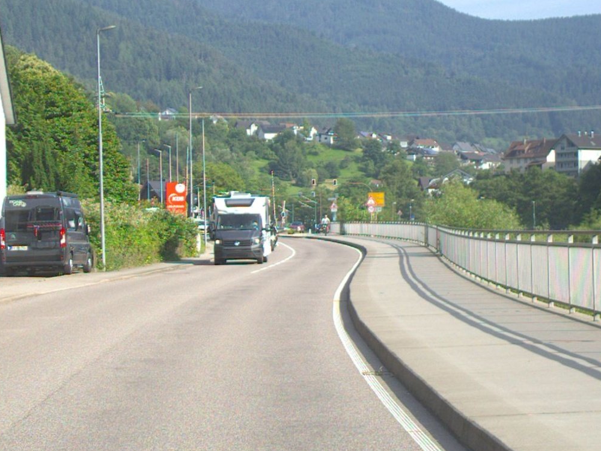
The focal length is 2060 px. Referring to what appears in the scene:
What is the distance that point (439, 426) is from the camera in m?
16.3

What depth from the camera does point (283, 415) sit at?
17.3 metres

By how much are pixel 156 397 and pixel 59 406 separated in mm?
1214

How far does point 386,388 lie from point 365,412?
2.45m

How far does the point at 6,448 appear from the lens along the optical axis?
1451 cm

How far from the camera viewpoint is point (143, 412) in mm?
17482

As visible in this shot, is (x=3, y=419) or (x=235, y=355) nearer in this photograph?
(x=3, y=419)

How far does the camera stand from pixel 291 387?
66.2 feet

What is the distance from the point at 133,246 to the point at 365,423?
5622cm

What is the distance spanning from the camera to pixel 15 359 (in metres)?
24.4

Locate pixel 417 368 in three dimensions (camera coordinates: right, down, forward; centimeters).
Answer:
(120, 146, 2116)

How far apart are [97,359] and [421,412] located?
774 cm

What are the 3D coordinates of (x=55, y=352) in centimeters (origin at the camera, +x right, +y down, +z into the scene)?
(-308, 158, 2581)

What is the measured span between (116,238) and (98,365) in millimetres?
45758

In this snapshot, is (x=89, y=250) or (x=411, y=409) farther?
(x=89, y=250)

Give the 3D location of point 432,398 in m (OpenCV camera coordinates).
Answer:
(1.21, 1.57, 18.92)

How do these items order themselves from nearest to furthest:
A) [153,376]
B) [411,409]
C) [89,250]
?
[411,409], [153,376], [89,250]

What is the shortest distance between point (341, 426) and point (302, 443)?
1508mm

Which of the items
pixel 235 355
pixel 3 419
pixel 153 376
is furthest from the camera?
pixel 235 355

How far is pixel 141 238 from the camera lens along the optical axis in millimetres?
74079

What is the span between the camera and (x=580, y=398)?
1619cm

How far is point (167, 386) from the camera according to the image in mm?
20161
